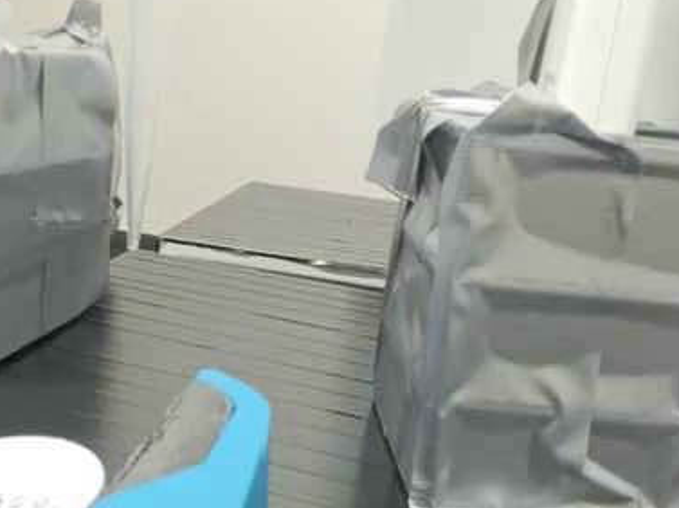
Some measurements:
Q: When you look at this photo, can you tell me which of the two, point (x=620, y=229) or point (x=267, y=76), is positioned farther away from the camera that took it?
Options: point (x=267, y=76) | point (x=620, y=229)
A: point (x=267, y=76)
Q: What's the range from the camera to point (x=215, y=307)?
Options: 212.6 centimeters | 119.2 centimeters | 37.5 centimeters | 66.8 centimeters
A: 37.5 centimeters
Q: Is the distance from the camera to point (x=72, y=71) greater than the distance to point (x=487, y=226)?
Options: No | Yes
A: Yes
